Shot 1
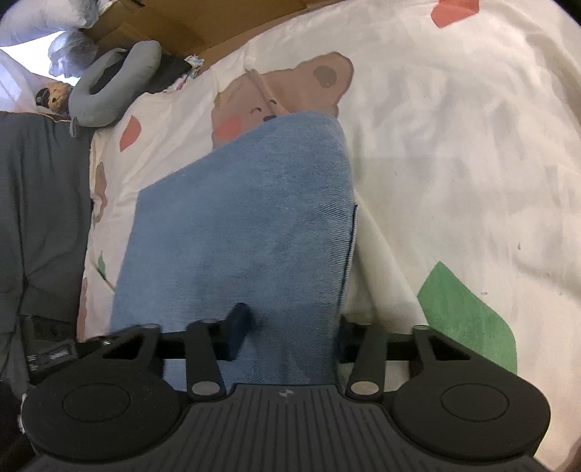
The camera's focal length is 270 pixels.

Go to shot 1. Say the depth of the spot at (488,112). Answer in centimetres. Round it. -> 12 centimetres
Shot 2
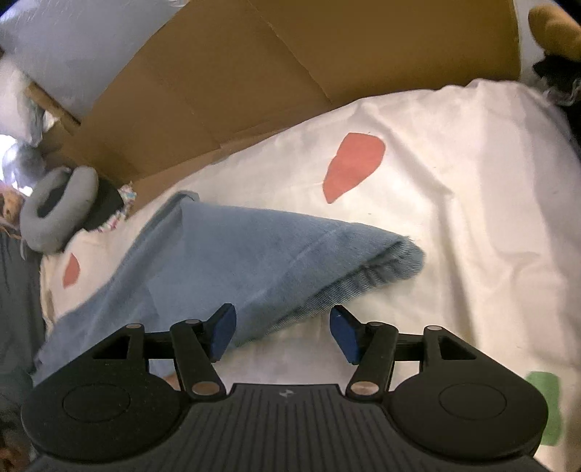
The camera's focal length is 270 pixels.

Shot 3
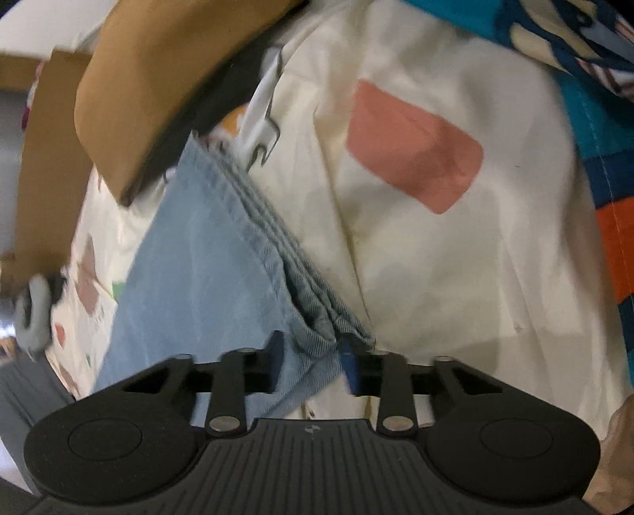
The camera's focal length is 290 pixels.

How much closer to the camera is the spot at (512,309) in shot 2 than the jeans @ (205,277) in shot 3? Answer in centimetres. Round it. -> 14 centimetres
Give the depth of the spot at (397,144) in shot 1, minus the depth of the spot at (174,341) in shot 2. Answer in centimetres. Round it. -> 8 centimetres
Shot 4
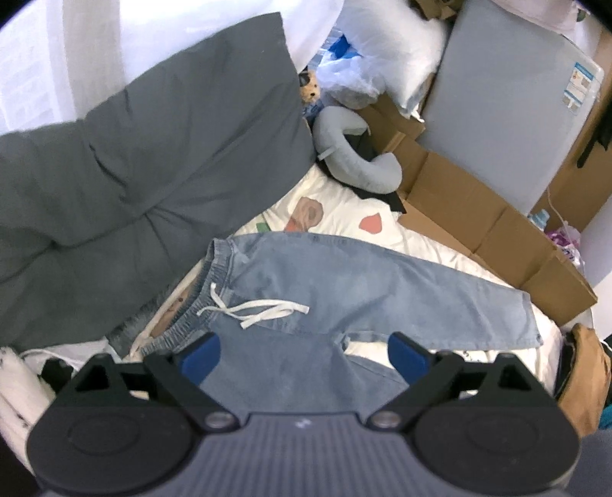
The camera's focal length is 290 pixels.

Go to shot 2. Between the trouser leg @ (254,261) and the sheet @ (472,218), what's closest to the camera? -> The sheet
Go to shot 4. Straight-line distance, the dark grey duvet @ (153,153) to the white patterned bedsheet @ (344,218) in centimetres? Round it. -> 47 centimetres
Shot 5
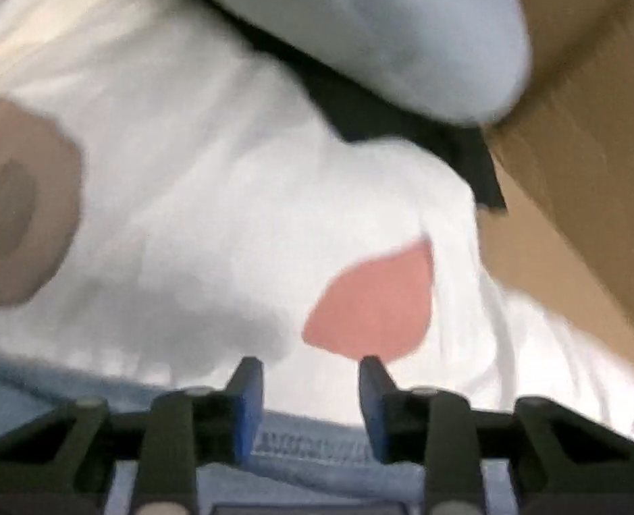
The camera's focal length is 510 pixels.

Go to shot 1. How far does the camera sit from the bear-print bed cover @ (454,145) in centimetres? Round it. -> 14 centimetres
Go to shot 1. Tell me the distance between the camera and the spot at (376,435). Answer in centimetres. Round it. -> 4 centimetres
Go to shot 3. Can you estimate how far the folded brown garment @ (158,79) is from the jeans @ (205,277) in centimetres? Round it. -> 19 centimetres
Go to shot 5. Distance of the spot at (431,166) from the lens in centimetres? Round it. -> 24 centimetres
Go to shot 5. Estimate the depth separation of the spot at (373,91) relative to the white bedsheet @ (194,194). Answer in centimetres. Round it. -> 3 centimetres
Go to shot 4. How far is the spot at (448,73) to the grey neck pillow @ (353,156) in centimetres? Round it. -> 38 centimetres
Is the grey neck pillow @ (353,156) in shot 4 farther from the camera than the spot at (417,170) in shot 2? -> Yes
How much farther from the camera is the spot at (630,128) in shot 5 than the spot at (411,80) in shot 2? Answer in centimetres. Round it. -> 13 centimetres
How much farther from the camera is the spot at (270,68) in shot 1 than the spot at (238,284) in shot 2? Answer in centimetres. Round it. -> 8 centimetres
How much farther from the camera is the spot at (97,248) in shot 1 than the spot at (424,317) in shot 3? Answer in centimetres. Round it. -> 34 centimetres
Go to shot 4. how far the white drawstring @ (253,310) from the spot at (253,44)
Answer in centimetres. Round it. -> 54 centimetres
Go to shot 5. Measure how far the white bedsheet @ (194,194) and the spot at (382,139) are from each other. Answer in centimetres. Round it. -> 9 centimetres
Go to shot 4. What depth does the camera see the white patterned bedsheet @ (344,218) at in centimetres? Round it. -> 69 centimetres
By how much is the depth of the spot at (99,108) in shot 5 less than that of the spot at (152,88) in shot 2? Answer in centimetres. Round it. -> 13 centimetres
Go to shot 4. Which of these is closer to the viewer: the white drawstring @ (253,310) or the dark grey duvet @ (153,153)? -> The dark grey duvet
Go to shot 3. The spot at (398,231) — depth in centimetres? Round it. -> 15 centimetres
